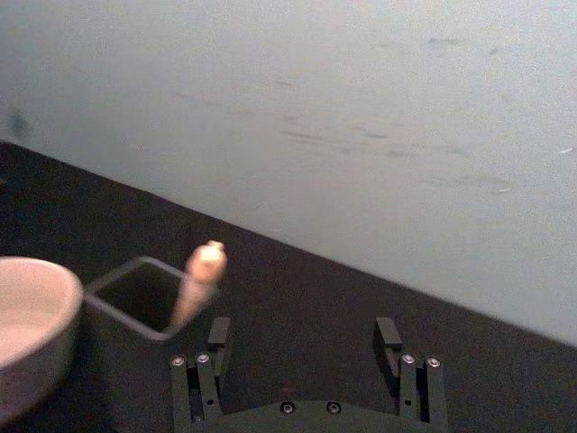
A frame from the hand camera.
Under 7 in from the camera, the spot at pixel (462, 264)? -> No
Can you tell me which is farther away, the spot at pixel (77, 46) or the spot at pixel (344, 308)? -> The spot at pixel (77, 46)
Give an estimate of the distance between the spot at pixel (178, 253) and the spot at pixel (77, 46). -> 15.9 in
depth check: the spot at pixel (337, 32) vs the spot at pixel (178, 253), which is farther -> The spot at pixel (178, 253)
